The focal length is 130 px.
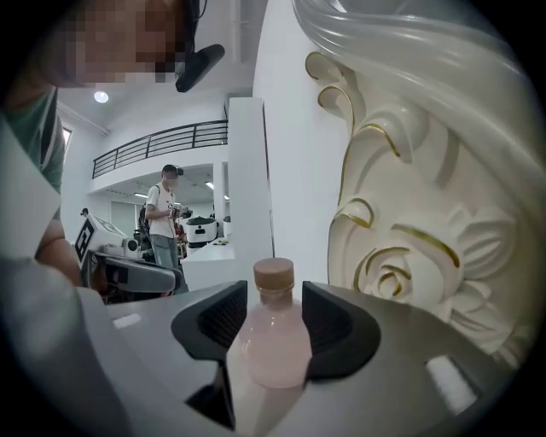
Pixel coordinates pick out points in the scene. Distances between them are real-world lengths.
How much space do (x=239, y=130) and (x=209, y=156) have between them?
2449mm

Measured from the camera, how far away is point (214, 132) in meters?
2.814

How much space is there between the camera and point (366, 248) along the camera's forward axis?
0.087m

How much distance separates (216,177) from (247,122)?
2253mm

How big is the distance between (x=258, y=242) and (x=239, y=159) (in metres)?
0.526

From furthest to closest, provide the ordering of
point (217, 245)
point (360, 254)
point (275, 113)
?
1. point (217, 245)
2. point (275, 113)
3. point (360, 254)

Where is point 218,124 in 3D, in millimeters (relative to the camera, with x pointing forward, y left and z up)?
(2833, 1461, 2480)

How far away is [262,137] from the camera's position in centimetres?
76.0

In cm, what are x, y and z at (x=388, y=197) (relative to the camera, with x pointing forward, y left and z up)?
(6.8, -7.5, 1.3)

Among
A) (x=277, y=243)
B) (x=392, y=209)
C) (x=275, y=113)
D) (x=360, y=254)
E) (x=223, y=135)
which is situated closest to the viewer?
(x=392, y=209)

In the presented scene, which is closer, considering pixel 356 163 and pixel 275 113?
pixel 356 163

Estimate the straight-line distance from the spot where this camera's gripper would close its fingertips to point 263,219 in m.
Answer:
0.665

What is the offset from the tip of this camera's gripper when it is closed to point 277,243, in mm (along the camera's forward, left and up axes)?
(549, -27, -82)

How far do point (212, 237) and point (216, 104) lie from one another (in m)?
3.932

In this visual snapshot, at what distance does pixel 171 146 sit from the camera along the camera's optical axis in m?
2.628

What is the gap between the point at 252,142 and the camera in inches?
29.61

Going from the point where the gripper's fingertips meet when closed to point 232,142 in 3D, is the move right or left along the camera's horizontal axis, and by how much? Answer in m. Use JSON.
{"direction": "left", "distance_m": 0.256}

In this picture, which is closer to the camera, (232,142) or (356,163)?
(356,163)

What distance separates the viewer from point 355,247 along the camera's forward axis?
0.323 feet

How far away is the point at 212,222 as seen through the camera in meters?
2.097

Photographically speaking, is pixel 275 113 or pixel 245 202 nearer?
pixel 275 113

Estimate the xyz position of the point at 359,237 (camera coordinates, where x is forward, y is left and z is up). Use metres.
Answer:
(0.094, -0.070, -0.017)

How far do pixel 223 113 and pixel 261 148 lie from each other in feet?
12.151

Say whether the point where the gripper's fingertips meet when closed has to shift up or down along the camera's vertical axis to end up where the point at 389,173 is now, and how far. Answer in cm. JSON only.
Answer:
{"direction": "up", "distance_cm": 8.1}

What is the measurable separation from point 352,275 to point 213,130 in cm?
393.3

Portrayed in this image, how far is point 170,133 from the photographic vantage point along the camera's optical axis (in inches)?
103.12

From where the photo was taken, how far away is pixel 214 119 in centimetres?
297.8
